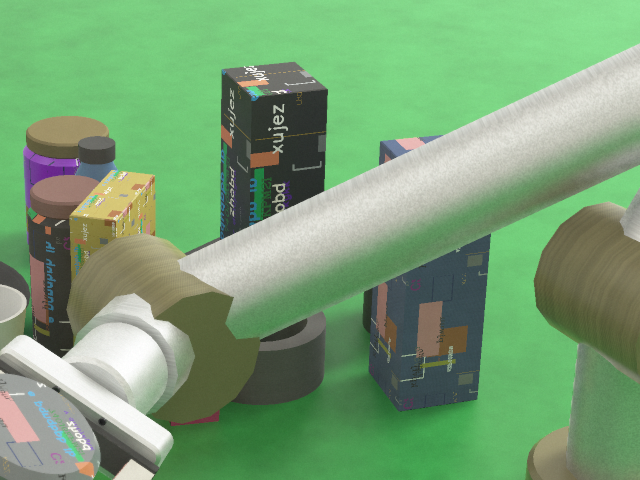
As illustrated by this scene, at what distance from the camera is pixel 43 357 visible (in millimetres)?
1024

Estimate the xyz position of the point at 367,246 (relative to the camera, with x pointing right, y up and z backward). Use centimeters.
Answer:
(3.2, -0.4, -110.9)

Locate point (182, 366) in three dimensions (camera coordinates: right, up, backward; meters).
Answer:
(-0.090, -0.083, -1.098)

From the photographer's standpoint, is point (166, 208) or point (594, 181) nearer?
point (594, 181)

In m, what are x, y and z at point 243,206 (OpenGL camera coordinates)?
(-0.063, 0.028, -1.378)

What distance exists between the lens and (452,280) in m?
1.273

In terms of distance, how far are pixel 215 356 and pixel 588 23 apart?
1273mm

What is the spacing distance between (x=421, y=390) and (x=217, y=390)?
0.223 meters

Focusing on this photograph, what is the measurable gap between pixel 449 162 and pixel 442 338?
228mm

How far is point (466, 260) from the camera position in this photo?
49.99 inches

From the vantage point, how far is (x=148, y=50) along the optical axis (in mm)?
2100

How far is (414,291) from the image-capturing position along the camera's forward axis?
1.266 m

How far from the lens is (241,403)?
1.311 meters

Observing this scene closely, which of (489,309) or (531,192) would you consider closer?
(531,192)

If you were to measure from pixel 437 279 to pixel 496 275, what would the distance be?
0.916 feet

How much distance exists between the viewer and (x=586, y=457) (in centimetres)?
115.0

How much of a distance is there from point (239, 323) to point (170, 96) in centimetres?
86.2

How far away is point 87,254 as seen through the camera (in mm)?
1214

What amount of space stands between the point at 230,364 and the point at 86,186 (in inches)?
9.72

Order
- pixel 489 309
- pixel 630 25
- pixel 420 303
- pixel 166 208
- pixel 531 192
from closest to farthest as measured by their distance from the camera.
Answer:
pixel 531 192 < pixel 420 303 < pixel 489 309 < pixel 166 208 < pixel 630 25

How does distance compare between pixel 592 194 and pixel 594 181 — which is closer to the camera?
pixel 594 181

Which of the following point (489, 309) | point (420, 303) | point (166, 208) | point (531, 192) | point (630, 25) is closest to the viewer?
point (531, 192)

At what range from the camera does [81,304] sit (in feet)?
3.804
